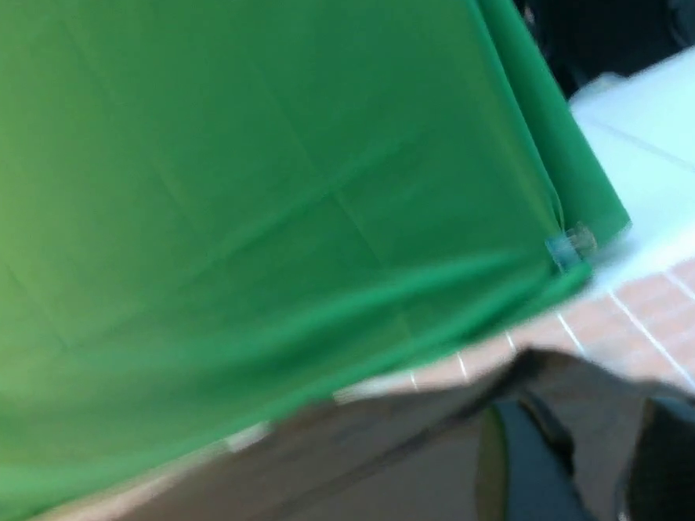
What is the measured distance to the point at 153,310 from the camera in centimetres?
72.7

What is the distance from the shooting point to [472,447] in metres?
0.525

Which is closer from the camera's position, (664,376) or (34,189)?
(664,376)

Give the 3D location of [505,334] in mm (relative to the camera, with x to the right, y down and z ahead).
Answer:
(146, 68, 664)

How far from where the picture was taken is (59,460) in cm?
79.4

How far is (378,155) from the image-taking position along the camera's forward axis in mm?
665

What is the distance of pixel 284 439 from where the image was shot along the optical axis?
2.247 ft

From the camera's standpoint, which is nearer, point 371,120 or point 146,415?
point 371,120

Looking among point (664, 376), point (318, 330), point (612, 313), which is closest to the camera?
point (664, 376)

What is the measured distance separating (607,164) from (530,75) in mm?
374

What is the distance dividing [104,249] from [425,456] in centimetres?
38.0

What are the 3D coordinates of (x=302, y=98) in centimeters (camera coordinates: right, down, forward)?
(-4.1, -14.9, 65.1)

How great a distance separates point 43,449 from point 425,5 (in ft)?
2.038

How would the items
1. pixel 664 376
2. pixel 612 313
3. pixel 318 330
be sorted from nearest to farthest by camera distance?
1. pixel 664 376
2. pixel 612 313
3. pixel 318 330

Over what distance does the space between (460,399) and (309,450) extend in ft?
0.491

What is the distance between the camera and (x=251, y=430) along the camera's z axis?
74.3 centimetres

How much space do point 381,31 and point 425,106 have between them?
7.6 cm

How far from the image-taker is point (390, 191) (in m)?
0.675

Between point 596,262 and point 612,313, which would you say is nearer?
point 612,313

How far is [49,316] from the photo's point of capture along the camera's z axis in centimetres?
73.6

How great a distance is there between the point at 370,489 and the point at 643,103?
893mm

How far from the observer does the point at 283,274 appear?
2.319ft

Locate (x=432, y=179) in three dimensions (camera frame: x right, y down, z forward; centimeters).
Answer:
(7.9, -7.6, 67.0)
